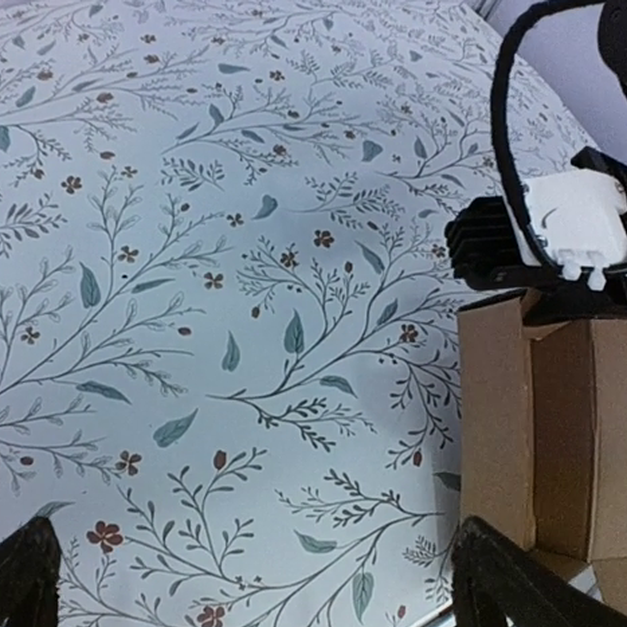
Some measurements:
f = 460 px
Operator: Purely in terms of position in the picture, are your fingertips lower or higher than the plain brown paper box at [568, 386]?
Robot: lower
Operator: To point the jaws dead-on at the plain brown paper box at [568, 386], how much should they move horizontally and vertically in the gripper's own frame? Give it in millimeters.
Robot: right 194 mm / down 53 mm
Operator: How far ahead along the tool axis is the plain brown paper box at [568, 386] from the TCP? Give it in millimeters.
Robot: 136 mm
